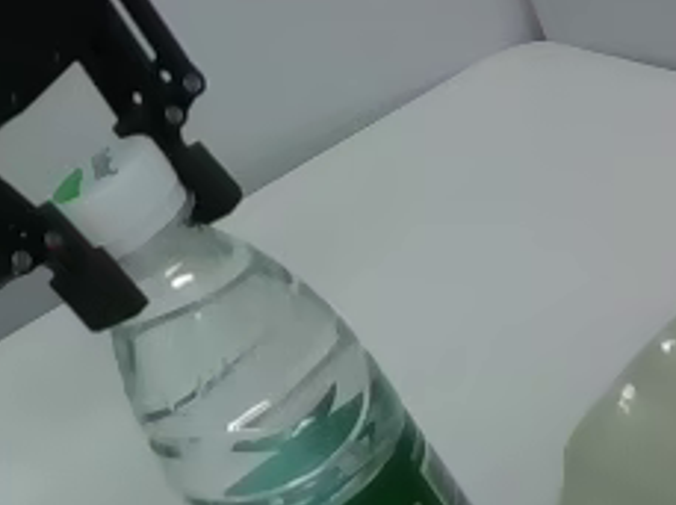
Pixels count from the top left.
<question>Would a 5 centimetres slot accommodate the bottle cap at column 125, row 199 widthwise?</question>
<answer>Yes.</answer>
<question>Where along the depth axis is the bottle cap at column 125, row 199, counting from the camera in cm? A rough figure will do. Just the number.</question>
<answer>41</answer>
